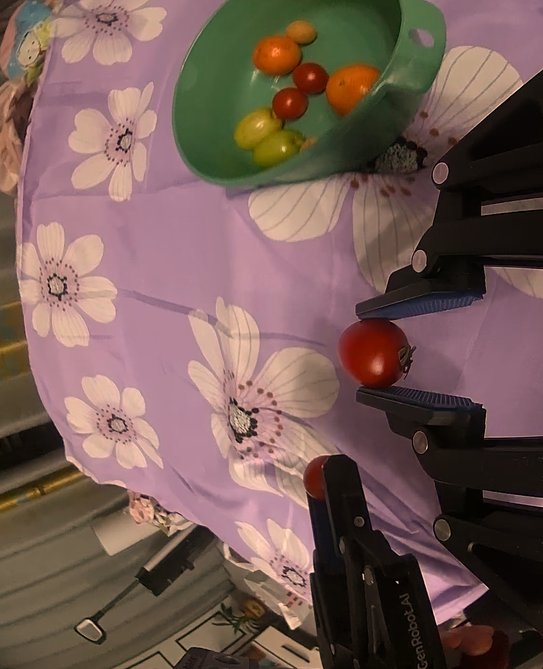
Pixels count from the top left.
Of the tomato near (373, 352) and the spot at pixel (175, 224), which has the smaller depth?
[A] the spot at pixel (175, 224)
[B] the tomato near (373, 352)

[B]

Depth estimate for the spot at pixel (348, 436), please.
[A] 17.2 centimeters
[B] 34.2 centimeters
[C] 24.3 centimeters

[C]

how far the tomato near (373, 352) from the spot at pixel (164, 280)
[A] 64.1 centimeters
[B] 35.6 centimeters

[B]

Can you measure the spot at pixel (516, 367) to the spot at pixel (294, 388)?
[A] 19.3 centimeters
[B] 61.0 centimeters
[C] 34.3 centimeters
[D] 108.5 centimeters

[A]

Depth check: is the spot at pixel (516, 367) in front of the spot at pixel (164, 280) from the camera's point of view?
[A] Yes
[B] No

[A]

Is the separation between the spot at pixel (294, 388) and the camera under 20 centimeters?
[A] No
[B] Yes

[A]

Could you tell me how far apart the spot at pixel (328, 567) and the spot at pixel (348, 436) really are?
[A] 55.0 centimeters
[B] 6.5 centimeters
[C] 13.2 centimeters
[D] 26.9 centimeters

[C]

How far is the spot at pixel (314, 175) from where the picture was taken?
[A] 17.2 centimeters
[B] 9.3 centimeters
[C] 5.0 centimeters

[A]

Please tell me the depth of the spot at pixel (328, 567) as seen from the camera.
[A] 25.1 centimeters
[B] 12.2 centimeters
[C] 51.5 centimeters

[B]

